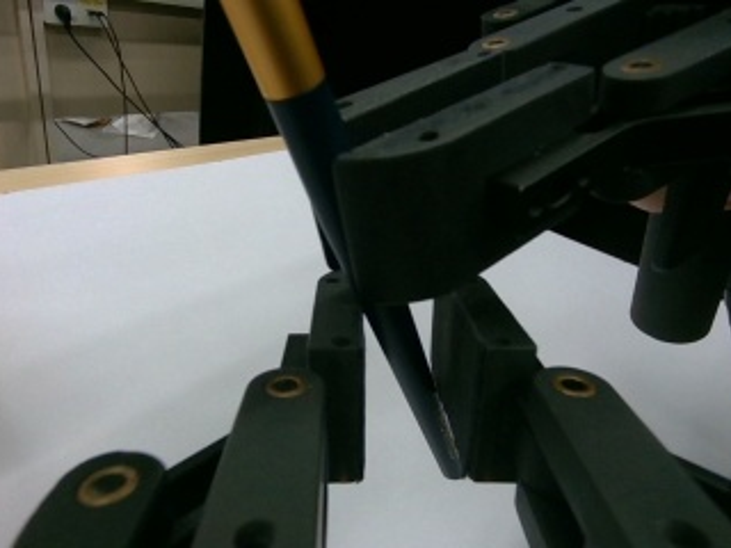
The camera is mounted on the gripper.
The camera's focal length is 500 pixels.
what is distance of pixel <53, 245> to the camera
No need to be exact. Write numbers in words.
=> Three hundred twenty-two millimetres.
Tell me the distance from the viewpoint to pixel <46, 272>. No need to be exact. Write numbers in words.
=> Two hundred ninety-six millimetres.
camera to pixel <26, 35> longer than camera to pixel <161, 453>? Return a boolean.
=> True
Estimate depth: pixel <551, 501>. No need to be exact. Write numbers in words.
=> Sixty-eight millimetres.
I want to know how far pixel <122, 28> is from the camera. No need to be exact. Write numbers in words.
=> One thousand four hundred forty-seven millimetres.
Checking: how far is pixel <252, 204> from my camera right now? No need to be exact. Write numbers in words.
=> Four hundred thirty-six millimetres.
